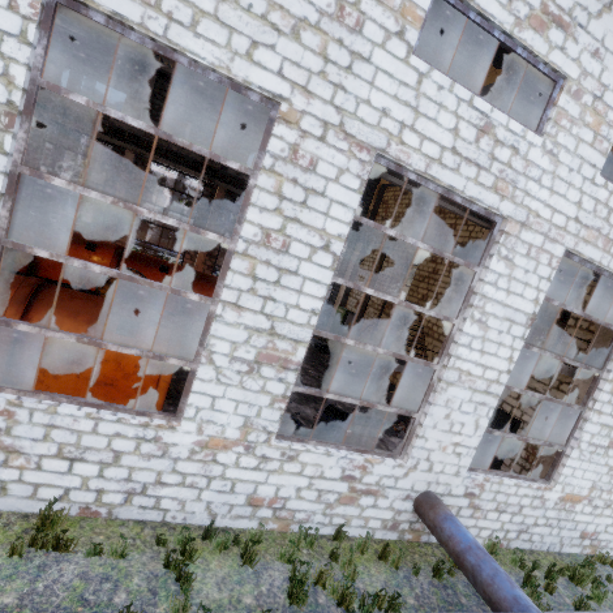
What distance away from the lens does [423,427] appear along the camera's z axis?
8.10 meters

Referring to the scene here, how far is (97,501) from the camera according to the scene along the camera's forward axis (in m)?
6.62

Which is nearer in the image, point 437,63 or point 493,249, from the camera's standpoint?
point 493,249

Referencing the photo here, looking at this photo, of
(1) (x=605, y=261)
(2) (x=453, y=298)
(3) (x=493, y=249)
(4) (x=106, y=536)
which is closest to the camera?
(4) (x=106, y=536)

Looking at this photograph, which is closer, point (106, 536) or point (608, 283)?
point (106, 536)

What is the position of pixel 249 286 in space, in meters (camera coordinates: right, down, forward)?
(-0.86, -0.29, 6.59)

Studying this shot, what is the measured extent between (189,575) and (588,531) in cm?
1066

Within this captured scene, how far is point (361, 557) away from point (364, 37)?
883 centimetres

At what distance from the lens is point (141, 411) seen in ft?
21.9

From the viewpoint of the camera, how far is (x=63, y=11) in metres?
6.01

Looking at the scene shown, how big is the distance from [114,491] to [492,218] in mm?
8043

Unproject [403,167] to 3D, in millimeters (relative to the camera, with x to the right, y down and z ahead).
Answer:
(1618, -2254, 6971)

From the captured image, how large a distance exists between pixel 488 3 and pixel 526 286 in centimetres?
475

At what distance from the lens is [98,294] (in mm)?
15978

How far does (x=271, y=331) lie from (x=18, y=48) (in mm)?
4637

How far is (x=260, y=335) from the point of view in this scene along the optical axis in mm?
6794

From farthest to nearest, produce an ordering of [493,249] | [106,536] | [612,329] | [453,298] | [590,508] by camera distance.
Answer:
[453,298], [590,508], [612,329], [493,249], [106,536]

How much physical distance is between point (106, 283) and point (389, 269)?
13.6 metres

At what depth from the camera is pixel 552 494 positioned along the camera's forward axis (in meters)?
9.66

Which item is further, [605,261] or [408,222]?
[408,222]

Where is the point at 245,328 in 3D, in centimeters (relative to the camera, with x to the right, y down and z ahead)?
(-95, 37, 670)

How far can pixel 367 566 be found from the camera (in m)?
7.44

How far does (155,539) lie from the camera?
643cm
